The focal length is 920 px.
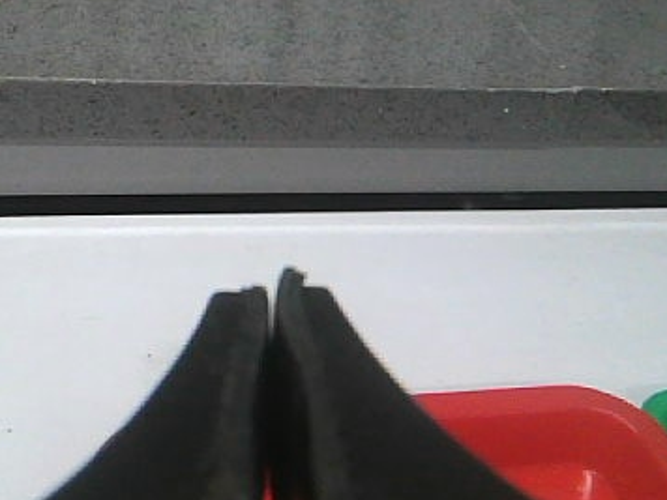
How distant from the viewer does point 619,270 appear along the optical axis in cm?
60.6

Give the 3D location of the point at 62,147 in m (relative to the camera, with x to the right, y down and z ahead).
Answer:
(-0.162, -0.061, 0.538)

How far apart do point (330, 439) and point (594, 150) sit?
587 mm

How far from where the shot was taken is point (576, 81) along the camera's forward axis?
0.593 meters

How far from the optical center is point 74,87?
50.5 centimetres

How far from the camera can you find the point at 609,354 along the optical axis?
1.767ft

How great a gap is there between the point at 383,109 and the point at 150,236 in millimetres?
163

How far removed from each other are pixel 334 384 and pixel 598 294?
0.513m

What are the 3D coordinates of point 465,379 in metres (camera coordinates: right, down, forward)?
(0.069, 0.067, 0.508)

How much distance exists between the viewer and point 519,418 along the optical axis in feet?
1.485

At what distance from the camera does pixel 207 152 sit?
1.858ft

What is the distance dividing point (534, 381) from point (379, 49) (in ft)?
0.747

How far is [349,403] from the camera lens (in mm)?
90

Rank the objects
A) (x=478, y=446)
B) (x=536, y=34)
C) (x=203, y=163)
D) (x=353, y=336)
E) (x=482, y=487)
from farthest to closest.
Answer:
(x=536, y=34)
(x=203, y=163)
(x=478, y=446)
(x=353, y=336)
(x=482, y=487)

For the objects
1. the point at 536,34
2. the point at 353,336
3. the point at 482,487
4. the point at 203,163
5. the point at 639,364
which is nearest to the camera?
the point at 482,487

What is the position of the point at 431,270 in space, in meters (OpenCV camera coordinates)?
(0.060, 0.012, 0.577)

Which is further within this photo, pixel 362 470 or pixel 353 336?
pixel 353 336

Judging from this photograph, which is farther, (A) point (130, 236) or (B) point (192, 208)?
(B) point (192, 208)

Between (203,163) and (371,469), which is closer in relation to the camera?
(371,469)

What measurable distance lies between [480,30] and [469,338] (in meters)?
0.231

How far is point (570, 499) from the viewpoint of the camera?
456 mm

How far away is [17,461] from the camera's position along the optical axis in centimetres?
42.0

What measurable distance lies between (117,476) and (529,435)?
0.401m
